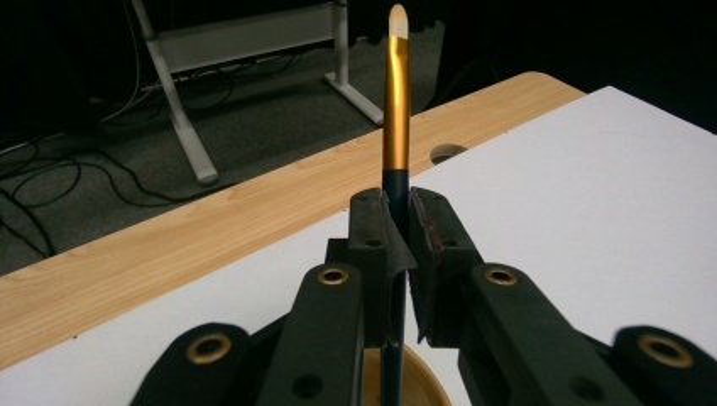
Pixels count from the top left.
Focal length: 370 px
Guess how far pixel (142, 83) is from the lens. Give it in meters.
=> 1.687 meters
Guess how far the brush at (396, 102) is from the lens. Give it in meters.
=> 0.102 meters
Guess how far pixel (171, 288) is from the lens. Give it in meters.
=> 0.279 meters
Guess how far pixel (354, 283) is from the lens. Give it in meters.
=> 0.070 meters
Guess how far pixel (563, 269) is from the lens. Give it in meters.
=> 0.271 meters
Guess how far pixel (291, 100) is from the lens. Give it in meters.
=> 1.741 meters
